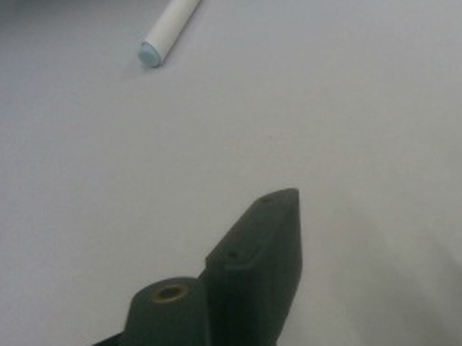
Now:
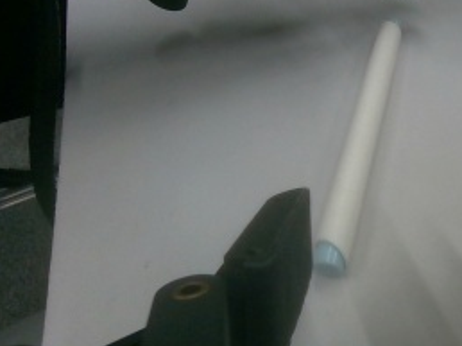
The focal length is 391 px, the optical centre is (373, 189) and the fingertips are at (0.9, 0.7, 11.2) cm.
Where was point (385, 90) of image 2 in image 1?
[192, 6]
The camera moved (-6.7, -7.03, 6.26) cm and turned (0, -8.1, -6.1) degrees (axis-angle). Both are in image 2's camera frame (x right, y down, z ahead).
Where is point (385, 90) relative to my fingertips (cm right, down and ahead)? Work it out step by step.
Match in image 1: (192, 6)
Lens distortion: small
With the camera's turn undone = (192, 6) rotated by (0, 8.1, 6.1) degrees = (274, 1)
Parallax in x = 274 − 385 = -111 px
Pixels from centre = 274 − 373 = -99 px
Depth = (focal length × move right − pixels from centre × move ahead) ÷ parallax = (391 × (-6.7) − (-99) × 6.26) ÷ (-111) = (-2619.7 − (-619.74)) ÷ (-111) = -1999.96 ÷ (-111) = 18.0 cm
Right of the camera = (x − centre x) × depth ÷ focal length = (385 − 373) × 18.0 ÷ 391 = 0.6 cm
Down from the camera = (y − centre y) × depth ÷ focal length = (90 − 189) × 18.0 ÷ 391 = -4.6 cm
Offset = (right, down, depth) − fingertips = (0.6, -4.6, 18.0) − (0.9, 0.7, 11.2) = (-0.3, -5.3, 6.8) cm
If I closed now, would that point be between the fingertips? no
